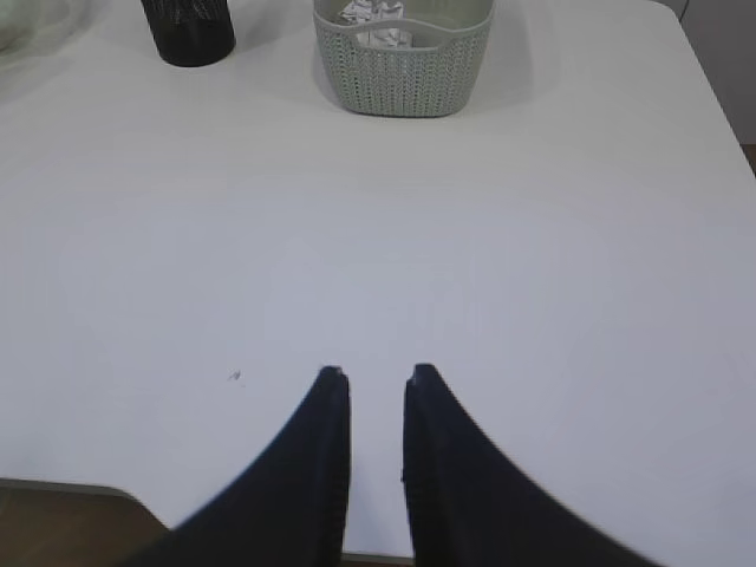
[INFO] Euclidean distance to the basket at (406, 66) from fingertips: 40 centimetres
